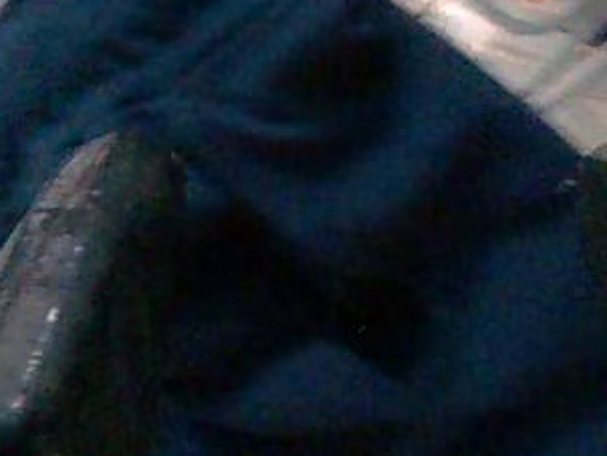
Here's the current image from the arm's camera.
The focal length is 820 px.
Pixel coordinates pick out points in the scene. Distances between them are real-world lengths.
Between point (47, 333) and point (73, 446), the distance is 0.3 inches.
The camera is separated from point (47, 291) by 2.7 inches.
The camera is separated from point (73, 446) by 2.6 inches.
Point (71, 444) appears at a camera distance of 2.5 inches.
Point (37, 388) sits 2.4 inches from the camera.
